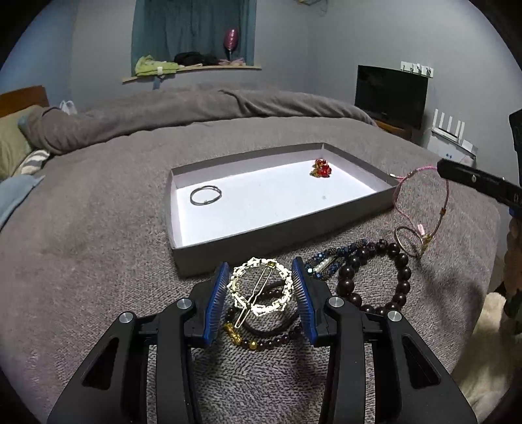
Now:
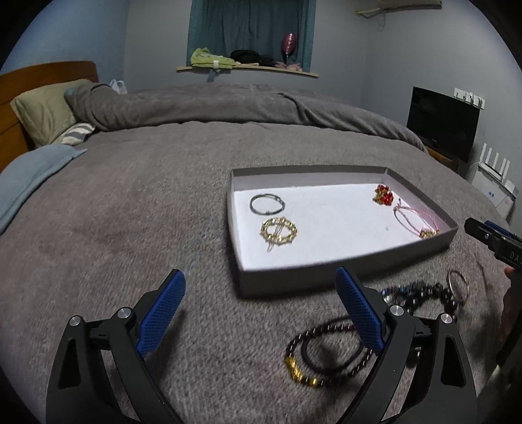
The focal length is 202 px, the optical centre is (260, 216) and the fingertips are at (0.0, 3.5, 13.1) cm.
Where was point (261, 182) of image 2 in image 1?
[200, 175]
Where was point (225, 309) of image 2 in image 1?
[169, 289]
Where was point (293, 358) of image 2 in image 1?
[231, 324]
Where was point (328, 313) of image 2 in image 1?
[264, 281]
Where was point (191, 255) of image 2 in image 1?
[141, 250]
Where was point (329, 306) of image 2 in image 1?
[264, 273]
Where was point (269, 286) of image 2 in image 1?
[202, 260]
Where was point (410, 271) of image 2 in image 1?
[350, 233]
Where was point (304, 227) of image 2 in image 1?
[240, 208]
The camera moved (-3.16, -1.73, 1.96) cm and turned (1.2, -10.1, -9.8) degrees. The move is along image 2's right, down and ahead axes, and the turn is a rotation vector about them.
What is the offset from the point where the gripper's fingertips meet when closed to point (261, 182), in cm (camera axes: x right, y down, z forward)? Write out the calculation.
Same point in image 1: (200, 175)
Lens distortion: too large to triangulate
Depth by eye ≈ 30.0 cm
Right of the camera = (x - centre x) · depth / focal length = (261 - 260) · 30.0 / 202 = 0.1 cm
Down from the camera = (y - centre y) · depth / focal length = (182 - 216) · 30.0 / 202 = -5.0 cm
From the fingertips = (right, down, depth) - fingertips = (0.1, -5.0, 30.0) - (0.0, 3.5, 13.1) = (0.1, -8.5, 16.9) cm
Would the fingertips close on that exact spot? no
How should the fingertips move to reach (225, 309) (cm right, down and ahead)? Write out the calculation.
Same point in image 1: (169, 289)
Lens distortion: large, but it mostly cancels out here
Corrected for the turn = (169, 289) rotated by (-1.2, 10.1, 9.8) degrees = (198, 276)
Disparity in y = 276 - 309 = -33 px
Pixels from centre = 276 - 216 = 60 px
Depth = (focal length · move down - pixels from centre · move ahead) / disparity = (202 · (-1.73) - 60 · 1.96) / (-33) = (-349.46 - 117.6) / (-33) = -467.06 / (-33) = 14.2 cm
Right of the camera ≈ -2.7 cm
Down from the camera ≈ 7.2 cm
From the fingertips = (right, down, depth) - fingertips = (-2.7, 7.2, 14.2) - (0.0, 3.5, 13.1) = (-2.7, 3.7, 1.1) cm
Would the fingertips close on that exact spot? no
